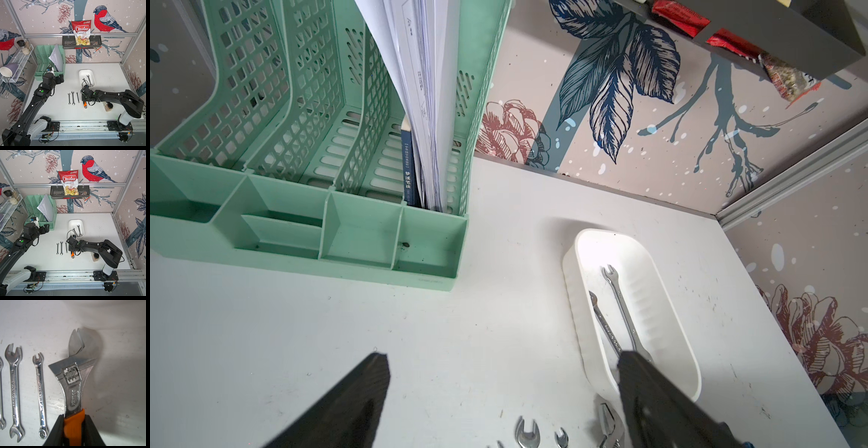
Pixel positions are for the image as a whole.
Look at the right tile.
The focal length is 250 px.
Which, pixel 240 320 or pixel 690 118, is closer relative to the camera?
pixel 240 320

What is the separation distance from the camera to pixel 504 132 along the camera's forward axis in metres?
0.564

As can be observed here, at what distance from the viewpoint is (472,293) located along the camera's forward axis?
1.244 feet

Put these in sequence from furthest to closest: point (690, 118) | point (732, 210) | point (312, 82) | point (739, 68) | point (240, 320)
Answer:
1. point (732, 210)
2. point (690, 118)
3. point (739, 68)
4. point (312, 82)
5. point (240, 320)

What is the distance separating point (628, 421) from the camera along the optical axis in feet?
0.291

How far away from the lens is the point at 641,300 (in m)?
0.452

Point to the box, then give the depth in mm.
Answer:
[571, 288], 417 mm

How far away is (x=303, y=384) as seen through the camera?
265 millimetres

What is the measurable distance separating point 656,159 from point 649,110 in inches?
5.72

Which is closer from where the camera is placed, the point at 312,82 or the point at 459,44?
the point at 312,82

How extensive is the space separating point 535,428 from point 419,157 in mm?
338

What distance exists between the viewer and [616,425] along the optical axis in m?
0.339

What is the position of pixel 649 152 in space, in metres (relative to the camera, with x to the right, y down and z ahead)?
(0.363, -0.156, 0.631)

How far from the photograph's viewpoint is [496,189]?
51.4 cm

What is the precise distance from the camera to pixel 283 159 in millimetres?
335

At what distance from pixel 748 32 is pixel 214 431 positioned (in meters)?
0.656

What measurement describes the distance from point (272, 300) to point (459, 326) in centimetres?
22.2

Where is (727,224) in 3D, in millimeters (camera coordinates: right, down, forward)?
(687, 16, 773)
